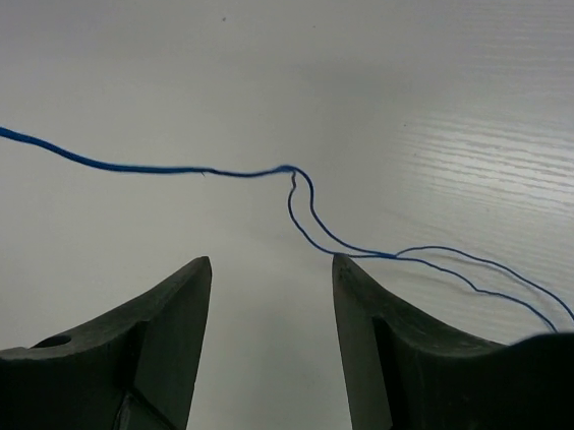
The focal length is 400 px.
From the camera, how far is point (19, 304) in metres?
0.316

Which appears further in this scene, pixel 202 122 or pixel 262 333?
pixel 202 122

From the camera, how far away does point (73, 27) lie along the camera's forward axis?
322 millimetres

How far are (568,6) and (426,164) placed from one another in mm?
108

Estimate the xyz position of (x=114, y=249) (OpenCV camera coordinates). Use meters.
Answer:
(-0.125, 0.025, 0.291)

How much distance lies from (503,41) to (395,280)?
0.475ft

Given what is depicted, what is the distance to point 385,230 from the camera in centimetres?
23.2

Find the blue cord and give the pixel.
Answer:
(161,170)

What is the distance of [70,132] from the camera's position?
1.027 ft

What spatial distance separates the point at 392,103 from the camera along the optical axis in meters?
0.236

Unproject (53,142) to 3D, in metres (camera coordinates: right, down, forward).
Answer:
(-0.187, -0.058, 0.318)

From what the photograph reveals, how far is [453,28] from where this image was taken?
0.228 meters

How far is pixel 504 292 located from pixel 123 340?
0.199 m

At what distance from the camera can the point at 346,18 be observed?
249 millimetres

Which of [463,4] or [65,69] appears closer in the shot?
[463,4]

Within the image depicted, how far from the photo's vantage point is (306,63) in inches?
10.04

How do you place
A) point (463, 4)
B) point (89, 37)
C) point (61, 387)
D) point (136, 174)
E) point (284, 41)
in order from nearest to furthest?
point (61, 387) → point (463, 4) → point (284, 41) → point (136, 174) → point (89, 37)

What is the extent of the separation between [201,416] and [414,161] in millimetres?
208
